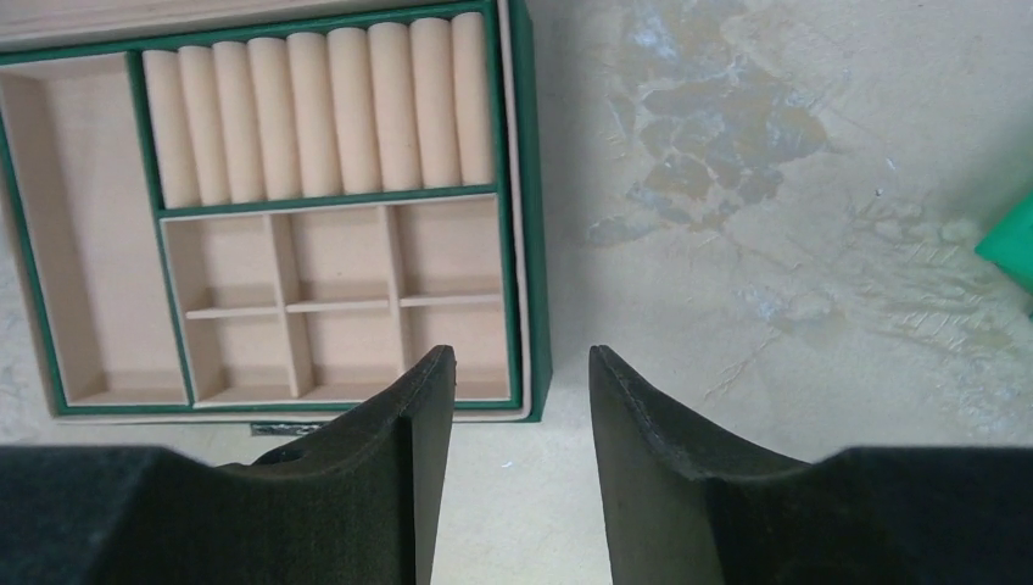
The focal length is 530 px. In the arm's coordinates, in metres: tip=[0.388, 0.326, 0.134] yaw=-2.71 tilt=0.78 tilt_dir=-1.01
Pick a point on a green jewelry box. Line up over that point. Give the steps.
Green jewelry box: at (241, 299)
Going straight down, the gripper lands at: (545, 315)
Offset right in the image ≈ -0.137 m
Offset up in the image ≈ 0.006 m
Image right, in the arm's axes = (cos(yaw), sin(yaw)) = (cos(-2.71), sin(-2.71)) = (-0.908, -0.418)
Image up, in the arm's axes = (-sin(yaw), cos(yaw)) = (0.418, -0.908)
Move = offset right · image right + offset up · image up = -0.137 · (-0.908, -0.418) + 0.006 · (0.418, -0.908) = (0.127, 0.052) m
Goal = tip + move = (0.388, 0.326) + (0.127, 0.052) = (0.515, 0.378) m
Distance to move = √(0.127² + 0.052²) = 0.137 m
Lined up before moving (within 0.02 m)? 0.137 ≥ 0.02, so no
